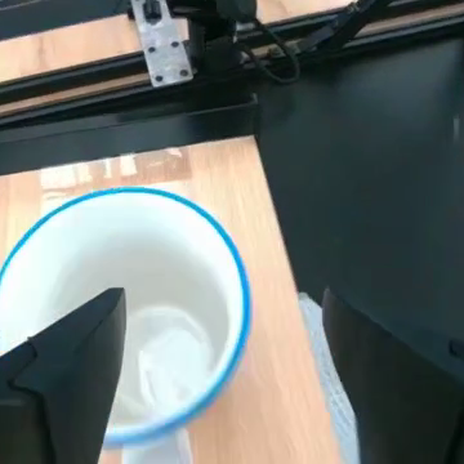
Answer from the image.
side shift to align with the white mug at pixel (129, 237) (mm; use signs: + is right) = -36
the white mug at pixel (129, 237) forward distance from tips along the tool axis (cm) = 7.4
